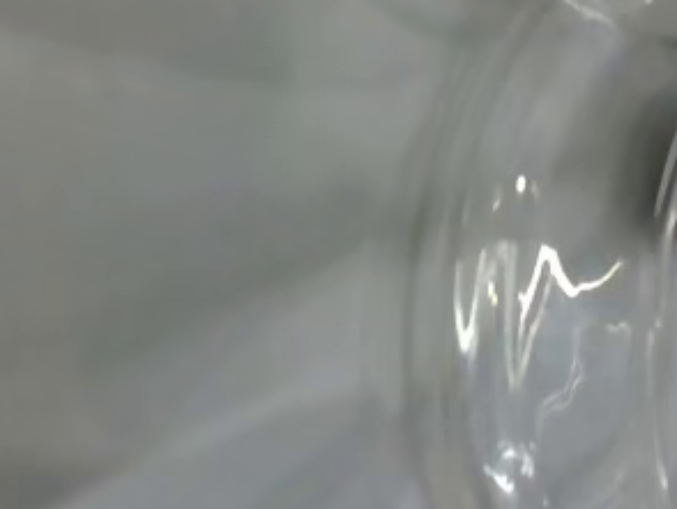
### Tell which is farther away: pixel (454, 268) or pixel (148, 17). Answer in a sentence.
I'd go with pixel (454, 268).

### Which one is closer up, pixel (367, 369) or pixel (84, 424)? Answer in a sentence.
The nearer one is pixel (84, 424).

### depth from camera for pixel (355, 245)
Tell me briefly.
Estimated at 154 millimetres.

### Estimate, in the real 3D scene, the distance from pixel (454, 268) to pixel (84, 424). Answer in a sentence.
The distance is about 59 millimetres.

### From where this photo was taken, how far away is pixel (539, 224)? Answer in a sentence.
It's about 183 millimetres away.

